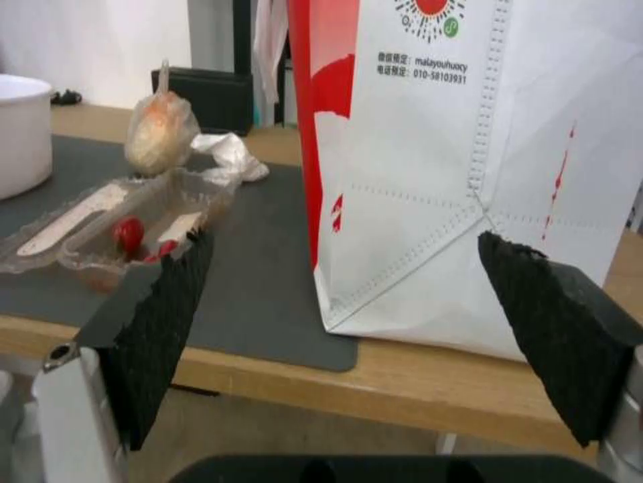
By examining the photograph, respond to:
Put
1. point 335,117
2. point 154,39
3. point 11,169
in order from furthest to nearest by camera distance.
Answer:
point 154,39
point 11,169
point 335,117

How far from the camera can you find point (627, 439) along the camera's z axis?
7.3cm

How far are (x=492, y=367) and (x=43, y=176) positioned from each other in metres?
0.582

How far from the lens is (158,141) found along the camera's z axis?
47.8 centimetres

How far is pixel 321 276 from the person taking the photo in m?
0.283

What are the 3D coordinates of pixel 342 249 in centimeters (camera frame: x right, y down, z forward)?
(1.5, 0.4, 25.4)

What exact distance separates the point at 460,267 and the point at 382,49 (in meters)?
0.125

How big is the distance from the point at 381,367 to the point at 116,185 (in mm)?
385

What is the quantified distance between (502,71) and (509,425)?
183 millimetres

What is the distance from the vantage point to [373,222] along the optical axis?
0.242 m

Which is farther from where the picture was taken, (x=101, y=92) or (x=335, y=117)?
(x=101, y=92)

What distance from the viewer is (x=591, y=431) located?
0.261 feet

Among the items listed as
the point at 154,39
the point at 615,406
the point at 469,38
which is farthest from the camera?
the point at 154,39

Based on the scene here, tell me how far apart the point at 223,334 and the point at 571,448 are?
0.881ft

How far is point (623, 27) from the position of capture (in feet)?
0.615

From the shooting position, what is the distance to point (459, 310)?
9.55 inches

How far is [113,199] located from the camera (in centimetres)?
39.6

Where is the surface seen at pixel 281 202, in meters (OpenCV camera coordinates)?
(-0.060, -0.043, 0.468)

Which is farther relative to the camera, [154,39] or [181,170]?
[154,39]

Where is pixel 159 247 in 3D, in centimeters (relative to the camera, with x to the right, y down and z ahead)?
(-17.0, 0.4, 33.5)

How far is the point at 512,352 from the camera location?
251 mm

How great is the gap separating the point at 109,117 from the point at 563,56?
92.3 centimetres

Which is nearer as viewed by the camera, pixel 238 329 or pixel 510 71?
pixel 510 71
